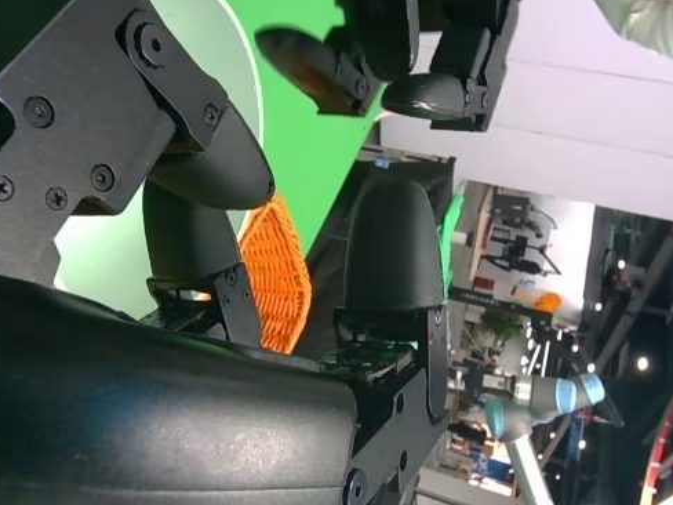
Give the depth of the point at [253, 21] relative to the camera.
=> Looks like 0.544 m.
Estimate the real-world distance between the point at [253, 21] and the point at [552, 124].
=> Roughly 2.372 m in a straight line.
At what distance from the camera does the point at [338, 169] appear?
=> It's about 0.839 m away.
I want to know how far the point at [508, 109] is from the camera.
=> 2.603 m.
